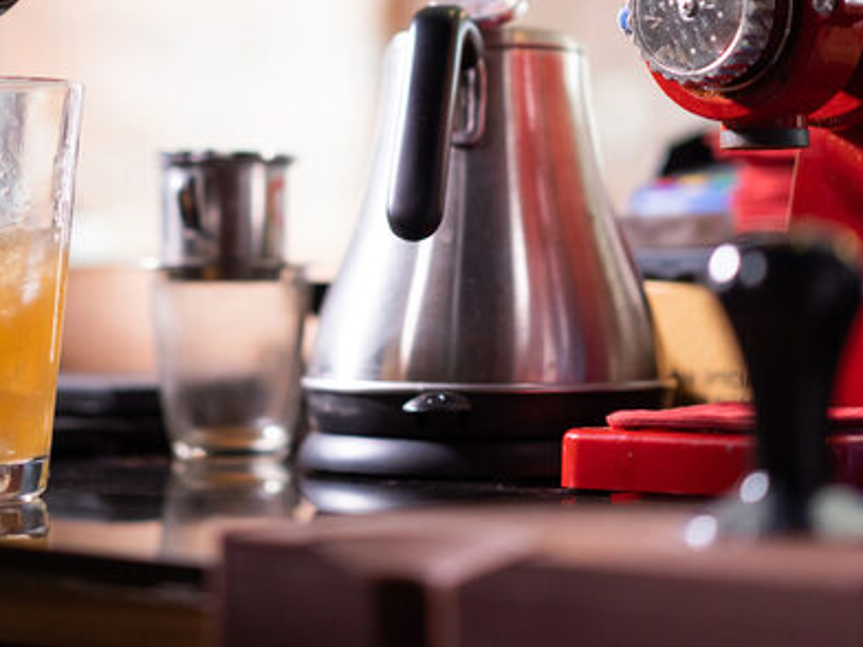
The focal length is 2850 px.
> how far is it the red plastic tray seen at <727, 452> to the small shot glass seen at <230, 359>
334 mm.
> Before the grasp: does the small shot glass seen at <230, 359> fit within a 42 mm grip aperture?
No.
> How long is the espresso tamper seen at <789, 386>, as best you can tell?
89 mm.
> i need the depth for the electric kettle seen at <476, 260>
1276 mm.
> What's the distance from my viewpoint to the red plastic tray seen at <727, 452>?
1123 mm.
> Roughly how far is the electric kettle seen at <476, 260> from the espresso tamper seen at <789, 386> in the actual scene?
427 mm.
